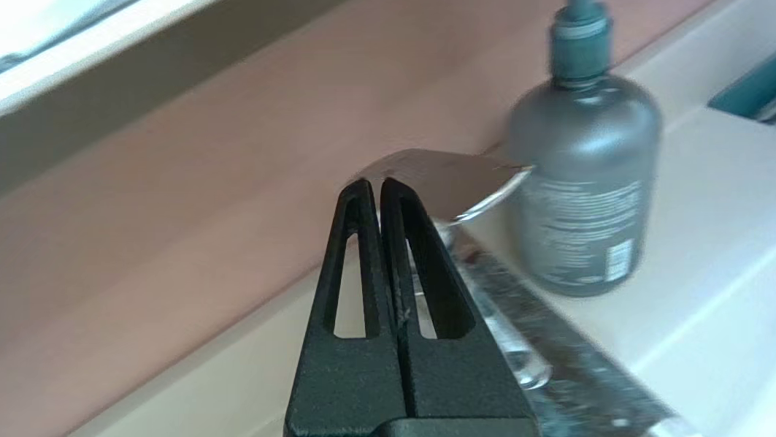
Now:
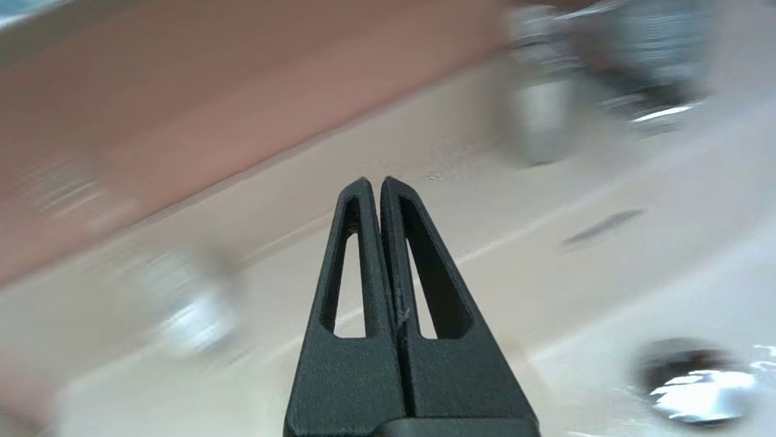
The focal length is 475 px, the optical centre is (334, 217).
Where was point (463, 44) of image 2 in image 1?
[312, 236]
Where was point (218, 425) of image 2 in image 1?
out of view
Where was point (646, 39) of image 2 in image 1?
[555, 222]
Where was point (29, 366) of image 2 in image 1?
out of view
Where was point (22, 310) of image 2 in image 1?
out of view
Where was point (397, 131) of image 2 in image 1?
[242, 362]
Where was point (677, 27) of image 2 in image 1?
[594, 211]
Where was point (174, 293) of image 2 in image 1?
out of view
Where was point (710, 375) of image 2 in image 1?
out of view
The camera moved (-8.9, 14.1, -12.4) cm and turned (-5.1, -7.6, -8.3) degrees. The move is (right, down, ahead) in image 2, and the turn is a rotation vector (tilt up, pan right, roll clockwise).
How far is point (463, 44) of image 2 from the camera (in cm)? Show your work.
Same point in image 1: (312, 236)
Lens distortion: small
Without the rotation = (312, 236) rotated by (5.1, 7.6, 8.3) degrees = (375, 195)
Shift in y = 195 − 44 = 151 px
Pixels from centre = 195 − 217 = -22 px
Depth = (focal length × move down − pixels from centre × move ahead) / shift = (475 × 14.1 − (-22) × (-12.4)) / 151 = (6697.5 − 272.8) / 151 = 6424.7 / 151 = 42.5 cm
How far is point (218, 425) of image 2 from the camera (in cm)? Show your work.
Same point in image 1: out of view, so can't triangulate
Estimated depth ≈ 42.7 cm
